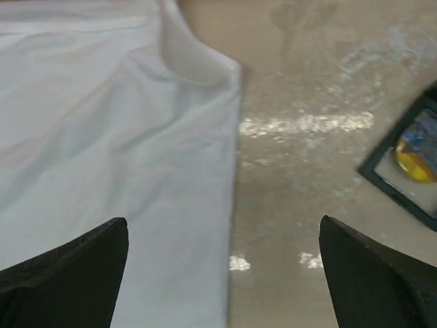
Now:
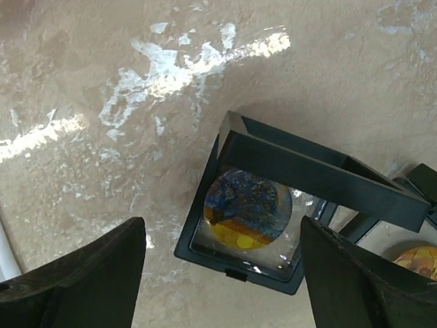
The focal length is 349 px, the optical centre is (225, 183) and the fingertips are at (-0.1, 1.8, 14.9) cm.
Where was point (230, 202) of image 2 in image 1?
[419, 140]
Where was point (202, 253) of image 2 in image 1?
[381, 175]
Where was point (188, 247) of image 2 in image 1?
[372, 169]
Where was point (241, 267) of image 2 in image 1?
[405, 196]
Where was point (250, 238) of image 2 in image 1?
[424, 172]
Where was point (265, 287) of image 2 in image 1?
[417, 219]
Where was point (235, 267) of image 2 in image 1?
[401, 195]
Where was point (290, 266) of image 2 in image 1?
out of view
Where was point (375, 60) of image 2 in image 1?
out of view
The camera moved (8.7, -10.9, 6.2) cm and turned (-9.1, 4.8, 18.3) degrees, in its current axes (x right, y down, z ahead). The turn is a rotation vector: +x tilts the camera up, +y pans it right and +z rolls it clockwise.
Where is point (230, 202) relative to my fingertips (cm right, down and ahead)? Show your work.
Match in image 1: (419, 140)
Lens distortion: small
With the camera's turn undone = (419, 140) rotated by (9.1, -4.8, -18.3) degrees = (359, 30)
Parallax in y = 30 - 202 = -172 px
Pixels from centre = 30 - 183 = -153 px
Depth = (focal length * move down - pixels from centre * move ahead) / parallax = (349 * (-10.9) - (-153) * 6.2) / (-172) = (-3804.1 - (-948.6)) / (-172) = -2855.5 / (-172) = 16.6 cm
Right of the camera = (x - centre x) * depth / focal length = (230 - 225) * 16.6 / 349 = 0.2 cm
Down from the camera = (y - centre y) * depth / focal length = (202 - 183) * 16.6 / 349 = 0.9 cm
From the fingertips = (right, down, depth) - fingertips = (0.2, 0.9, 16.6) - (-0.1, 1.8, 14.9) = (0.3, -0.9, 1.7) cm
Would the fingertips close on that exact spot? no
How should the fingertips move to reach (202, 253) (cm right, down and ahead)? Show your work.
Match in image 1: (381, 175)
Lens distortion: small
With the camera's turn undone = (381, 175) rotated by (9.1, -4.8, -18.3) degrees = (332, 77)
Parallax in y = 77 - 253 = -176 px
Pixels from centre = 77 - 183 = -106 px
Depth = (focal length * move down - pixels from centre * move ahead) / parallax = (349 * (-10.9) - (-106) * 6.2) / (-176) = (-3804.1 - (-657.2)) / (-176) = -3146.9 / (-176) = 17.9 cm
Right of the camera = (x - centre x) * depth / focal length = (202 - 225) * 17.9 / 349 = -1.2 cm
Down from the camera = (y - centre y) * depth / focal length = (253 - 183) * 17.9 / 349 = 3.6 cm
From the fingertips = (right, down, depth) - fingertips = (-1.2, 3.6, 17.9) - (-0.1, 1.8, 14.9) = (-1.1, 1.8, 3.0) cm
Would the fingertips close on that exact spot? no
